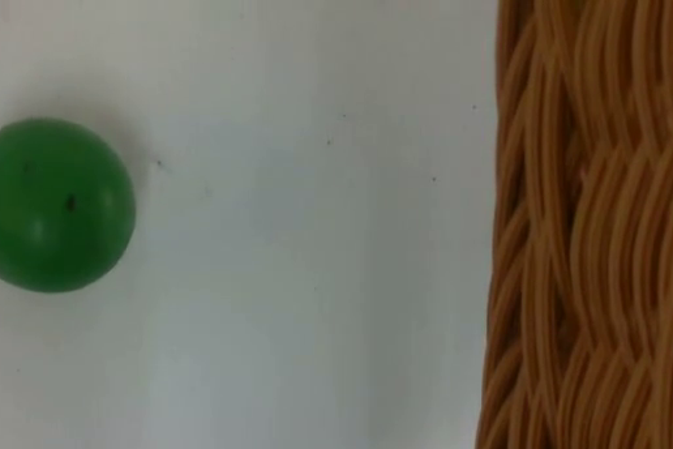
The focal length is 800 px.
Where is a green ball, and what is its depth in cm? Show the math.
Pixel: (48, 204)
Endpoints: (46, 119), (46, 293)
Span in the image = 293 − 119 = 174 px
True span ≈ 4.3 cm
Depth = focal length × true span ÷ span in the image = 800 × 4.3 ÷ 174 = 19.8 cm
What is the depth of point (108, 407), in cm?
24.6
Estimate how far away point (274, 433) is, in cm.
27.8
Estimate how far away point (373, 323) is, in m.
0.293
